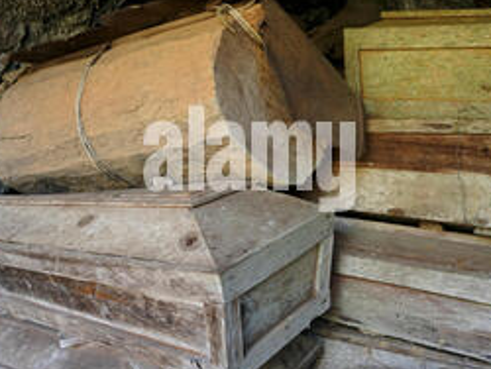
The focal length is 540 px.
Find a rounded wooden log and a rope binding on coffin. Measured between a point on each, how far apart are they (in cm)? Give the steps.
Rounded wooden log: pixel (132, 105), depth: about 176.3 cm
Rope binding on coffin: pixel (81, 124), depth: about 190.3 cm
Gap across the image: about 21.7 cm
Depth gap = 190.3 - 176.3 = 14.0 cm
Straight-line distance = sqrt(gap across the image^2 + depth gap^2) = sqrt(21.7^2 + 14.0^2) = 25.8 cm
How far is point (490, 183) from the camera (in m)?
1.902
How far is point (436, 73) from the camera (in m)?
2.112
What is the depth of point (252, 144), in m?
1.613
